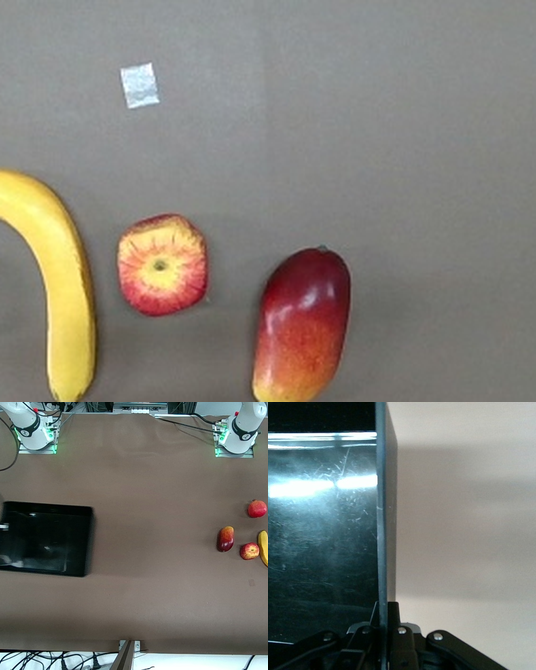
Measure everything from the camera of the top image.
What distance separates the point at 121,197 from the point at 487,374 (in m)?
0.313

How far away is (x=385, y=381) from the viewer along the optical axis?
0.576 metres

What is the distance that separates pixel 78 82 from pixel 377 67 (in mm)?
222

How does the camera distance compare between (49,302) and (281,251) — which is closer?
(49,302)

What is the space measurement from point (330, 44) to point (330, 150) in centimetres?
7.7

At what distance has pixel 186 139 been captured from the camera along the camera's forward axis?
552 mm

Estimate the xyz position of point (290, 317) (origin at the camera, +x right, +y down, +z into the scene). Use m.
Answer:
(0.015, 0.082, 0.514)

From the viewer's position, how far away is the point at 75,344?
0.513m

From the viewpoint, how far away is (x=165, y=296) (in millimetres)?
493

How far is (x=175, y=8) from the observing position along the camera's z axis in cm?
54.7

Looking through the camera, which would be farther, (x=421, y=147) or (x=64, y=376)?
(x=421, y=147)

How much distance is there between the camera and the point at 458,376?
58.2 cm

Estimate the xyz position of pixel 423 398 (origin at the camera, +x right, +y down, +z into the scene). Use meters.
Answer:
(0.120, 0.155, 0.580)

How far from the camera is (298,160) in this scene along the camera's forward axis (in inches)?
22.15

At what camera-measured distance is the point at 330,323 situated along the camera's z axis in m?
0.515

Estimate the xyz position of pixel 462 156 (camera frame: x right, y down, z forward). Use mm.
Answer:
(144, -32, 577)

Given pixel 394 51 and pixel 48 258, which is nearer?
pixel 48 258

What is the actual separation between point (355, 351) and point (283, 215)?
4.72 inches

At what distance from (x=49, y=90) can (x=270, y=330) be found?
0.240 metres

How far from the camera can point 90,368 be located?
0.523m

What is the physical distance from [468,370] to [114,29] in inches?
14.73
